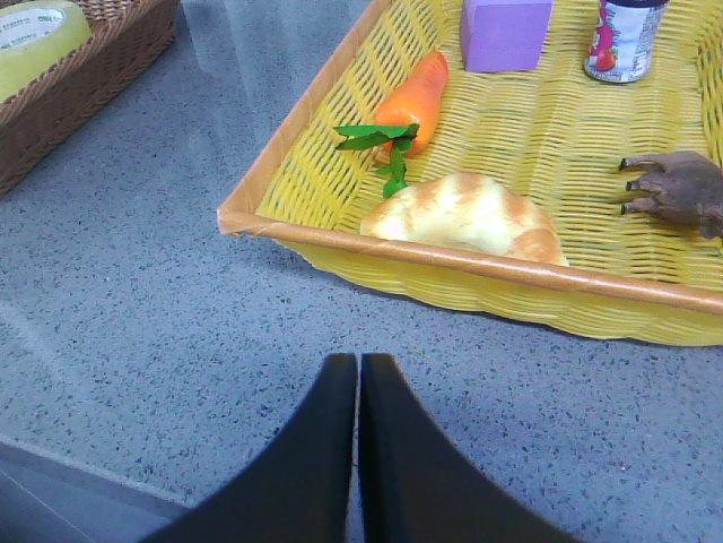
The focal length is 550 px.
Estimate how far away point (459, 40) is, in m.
0.486
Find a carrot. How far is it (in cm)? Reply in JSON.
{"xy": [415, 98], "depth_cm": 37.7}
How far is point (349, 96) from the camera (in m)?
0.366
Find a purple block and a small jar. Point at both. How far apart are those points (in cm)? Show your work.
Purple block: pixel (503, 33), depth ≈ 43.4 cm
Small jar: pixel (624, 40), depth ≈ 41.2 cm
Gap in the image plane ≈ 8.4 cm
Depth gap = 43.4 - 41.2 = 2.2 cm
Distance = √(gap in the image plane² + depth gap²) = √(8.4² + 2.2²) = 8.7 cm
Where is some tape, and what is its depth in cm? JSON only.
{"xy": [41, 31], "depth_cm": 47.9}
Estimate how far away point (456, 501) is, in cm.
6.5
